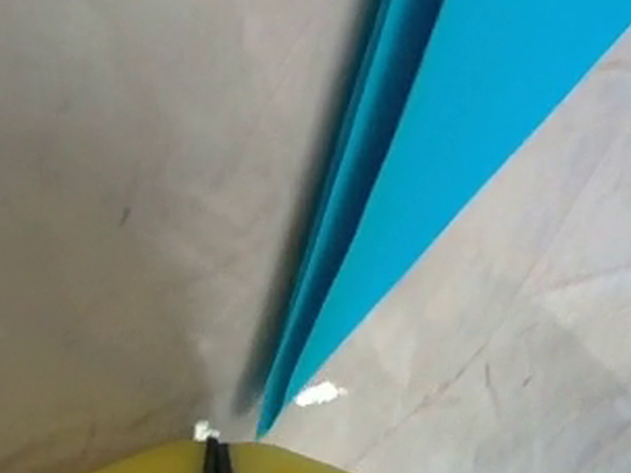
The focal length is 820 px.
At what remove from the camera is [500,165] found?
11.3cm

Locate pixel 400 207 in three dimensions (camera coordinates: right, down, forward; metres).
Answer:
(0.010, -0.004, 0.100)

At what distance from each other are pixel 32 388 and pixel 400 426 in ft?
0.220

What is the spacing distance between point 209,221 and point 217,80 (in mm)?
15

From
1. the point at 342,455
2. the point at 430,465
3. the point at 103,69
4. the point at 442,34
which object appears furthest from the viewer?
the point at 430,465

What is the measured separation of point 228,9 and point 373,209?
3.4cm

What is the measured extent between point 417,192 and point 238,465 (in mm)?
39

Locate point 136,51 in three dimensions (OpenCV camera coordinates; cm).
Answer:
(-1.5, -1.5, 6.5)

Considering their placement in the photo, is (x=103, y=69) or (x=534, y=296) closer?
(x=103, y=69)

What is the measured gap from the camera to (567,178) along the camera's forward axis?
12.9cm

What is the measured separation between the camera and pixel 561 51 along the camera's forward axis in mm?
111

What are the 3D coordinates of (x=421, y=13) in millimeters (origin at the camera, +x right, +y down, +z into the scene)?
(11, -23, 86)

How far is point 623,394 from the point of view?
19.6 centimetres

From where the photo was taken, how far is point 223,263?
0.273 ft

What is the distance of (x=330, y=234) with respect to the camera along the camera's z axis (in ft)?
0.299

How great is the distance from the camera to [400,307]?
0.111 meters

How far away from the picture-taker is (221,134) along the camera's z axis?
2.96 inches

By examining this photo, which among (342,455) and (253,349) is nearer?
(253,349)

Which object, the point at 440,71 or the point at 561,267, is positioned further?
the point at 561,267

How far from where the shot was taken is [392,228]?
101 mm

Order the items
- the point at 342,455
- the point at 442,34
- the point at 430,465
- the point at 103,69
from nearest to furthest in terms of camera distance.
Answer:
the point at 103,69 → the point at 442,34 → the point at 342,455 → the point at 430,465

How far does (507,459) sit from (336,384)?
0.220ft
